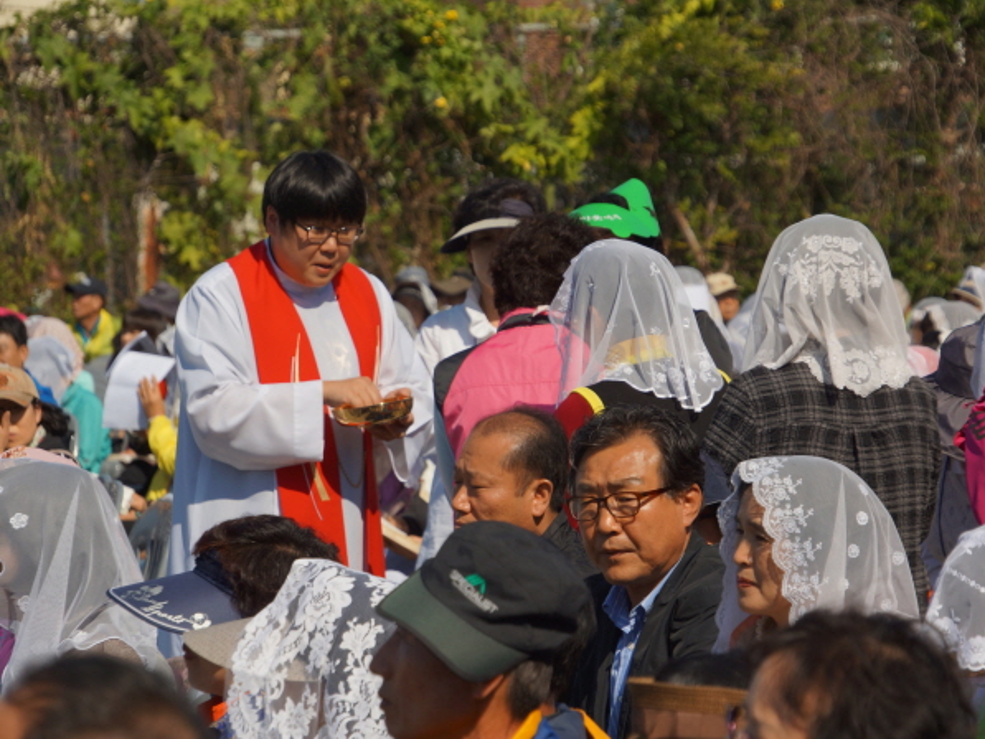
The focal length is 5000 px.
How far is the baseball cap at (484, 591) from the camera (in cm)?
580.0
